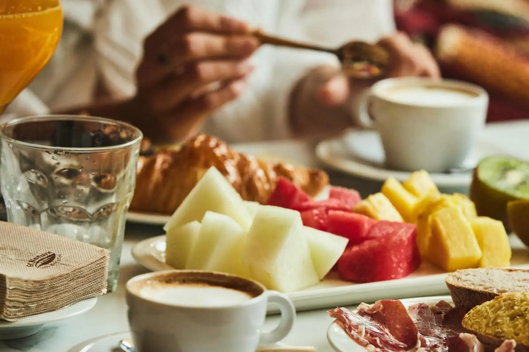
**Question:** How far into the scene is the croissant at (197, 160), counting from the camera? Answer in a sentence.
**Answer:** It's 97.3 cm away.

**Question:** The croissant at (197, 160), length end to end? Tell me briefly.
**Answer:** Probably 14.3 cm.

